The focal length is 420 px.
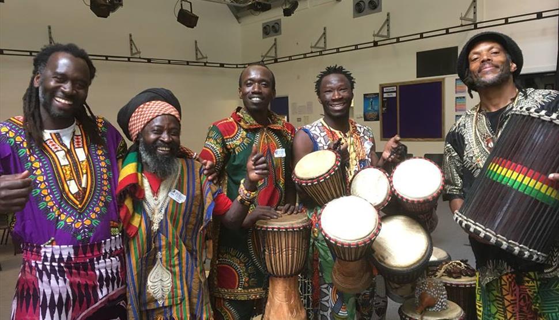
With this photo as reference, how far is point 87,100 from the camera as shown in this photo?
8.88 metres

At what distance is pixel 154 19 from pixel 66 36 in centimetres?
203

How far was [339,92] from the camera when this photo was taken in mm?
2346

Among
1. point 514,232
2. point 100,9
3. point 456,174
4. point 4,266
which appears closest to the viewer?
point 514,232

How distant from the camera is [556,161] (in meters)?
1.60

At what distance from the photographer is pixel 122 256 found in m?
1.78

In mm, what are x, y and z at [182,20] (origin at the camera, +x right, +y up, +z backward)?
(-2037, 2931, -8867)

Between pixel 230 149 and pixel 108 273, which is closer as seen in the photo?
pixel 108 273

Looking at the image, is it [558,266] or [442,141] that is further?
[442,141]

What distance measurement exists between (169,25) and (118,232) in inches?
364

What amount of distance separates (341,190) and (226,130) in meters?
0.72

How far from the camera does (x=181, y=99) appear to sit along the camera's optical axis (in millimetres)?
10461

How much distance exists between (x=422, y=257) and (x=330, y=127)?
863 mm

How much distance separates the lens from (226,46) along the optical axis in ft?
37.0

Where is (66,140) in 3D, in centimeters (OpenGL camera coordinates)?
(-88, 8, -174)

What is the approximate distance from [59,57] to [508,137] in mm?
1844

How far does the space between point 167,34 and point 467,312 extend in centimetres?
931

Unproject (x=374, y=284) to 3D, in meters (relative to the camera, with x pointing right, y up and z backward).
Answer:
(0.50, -0.66, -2.25)

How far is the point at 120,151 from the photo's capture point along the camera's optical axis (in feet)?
6.31

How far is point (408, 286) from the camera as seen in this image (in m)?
2.14

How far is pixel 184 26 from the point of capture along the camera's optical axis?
1029cm

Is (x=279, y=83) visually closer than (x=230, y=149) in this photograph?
No

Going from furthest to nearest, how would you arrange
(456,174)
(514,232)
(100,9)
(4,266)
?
(100,9), (4,266), (456,174), (514,232)
